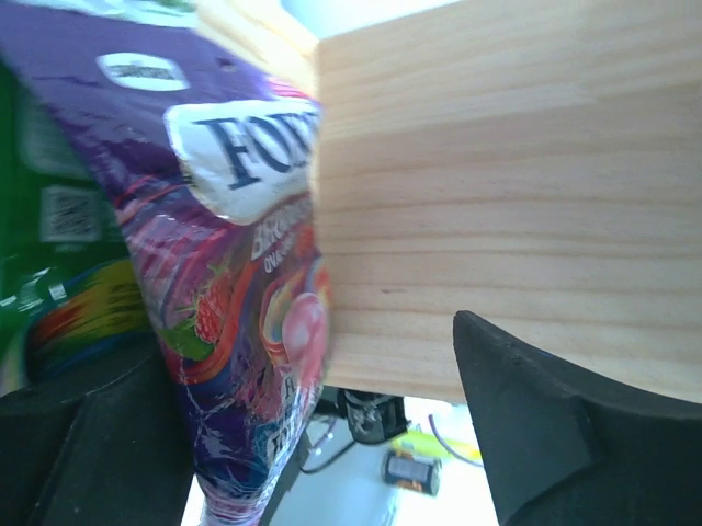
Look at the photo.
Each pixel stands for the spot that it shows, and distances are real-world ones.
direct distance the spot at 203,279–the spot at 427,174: 0.151 m
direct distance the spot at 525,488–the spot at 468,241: 0.136 m
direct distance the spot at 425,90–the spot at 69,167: 0.175 m
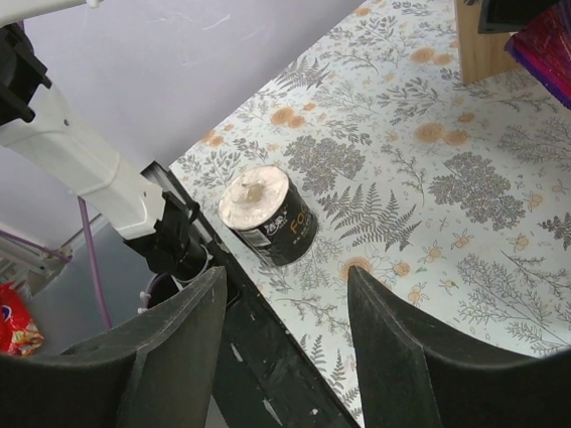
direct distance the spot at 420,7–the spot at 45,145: 0.696 m
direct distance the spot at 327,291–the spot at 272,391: 0.138 m
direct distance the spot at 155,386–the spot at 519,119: 0.588 m
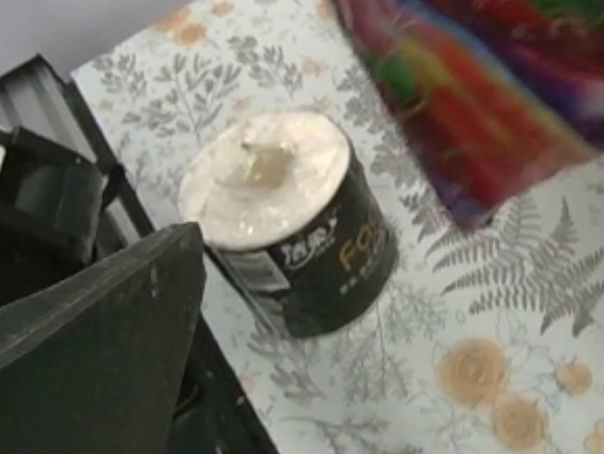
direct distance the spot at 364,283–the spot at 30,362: 0.408 m
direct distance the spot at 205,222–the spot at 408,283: 0.137 m
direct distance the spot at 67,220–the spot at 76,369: 0.394 m
